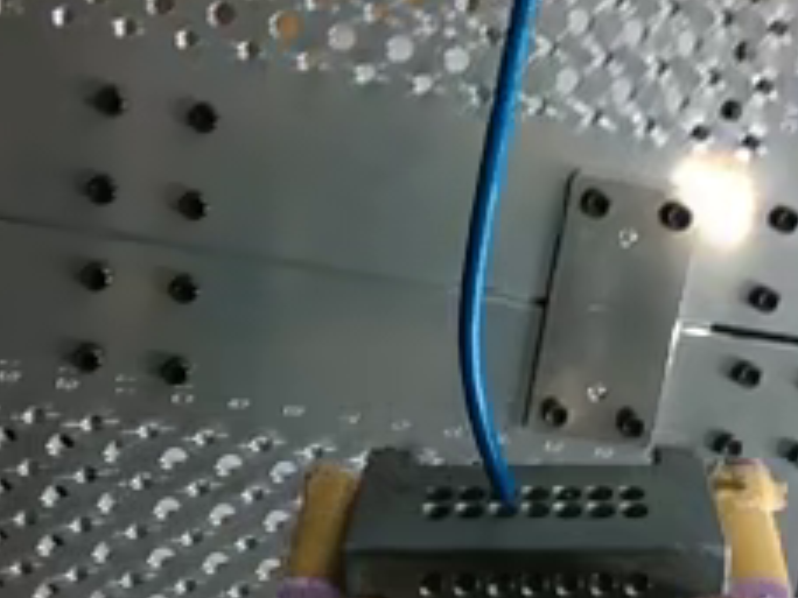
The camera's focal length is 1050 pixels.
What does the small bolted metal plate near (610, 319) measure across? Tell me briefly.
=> Close to 48 mm.
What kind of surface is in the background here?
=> Grey metal panels with holes
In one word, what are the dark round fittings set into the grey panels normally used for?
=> Fastening
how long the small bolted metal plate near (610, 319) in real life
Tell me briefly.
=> It's 96 mm long.
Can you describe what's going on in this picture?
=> A blue cable or tube hangs down from the top and meets a dark grey block with rows of holes, which sits between two yellowish finger-like pieces. Behind it are grey metal panels with dark bolts, a bolted rectangular plate and areas full of small holes. A bright spot of light reflects off the metal on the right.
